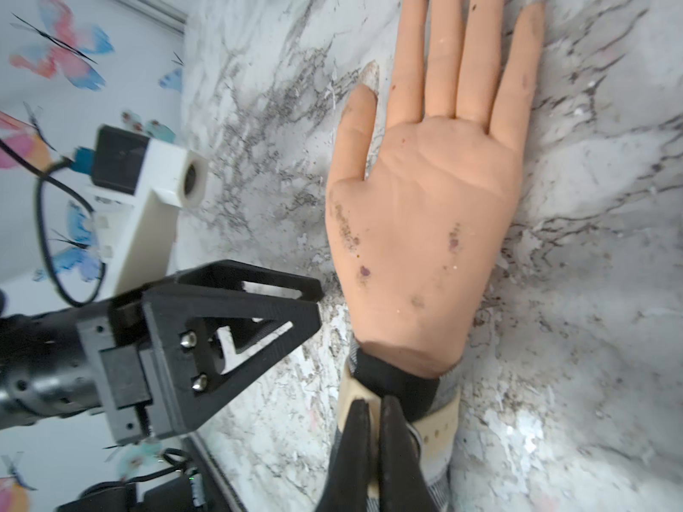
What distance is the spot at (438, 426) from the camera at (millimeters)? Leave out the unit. 103
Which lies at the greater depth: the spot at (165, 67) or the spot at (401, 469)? spot at (165, 67)
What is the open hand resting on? The open hand is resting on a marble-patterned surface.
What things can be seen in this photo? There is an artificial-looking hand, straps around its wrist, a robot arm with a gripper and a small camera-like device, a marble-patterned surface and a butterfly-patterned backdrop.
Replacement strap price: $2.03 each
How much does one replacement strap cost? $2.03
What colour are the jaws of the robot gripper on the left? The gripper jaws on the left are black.
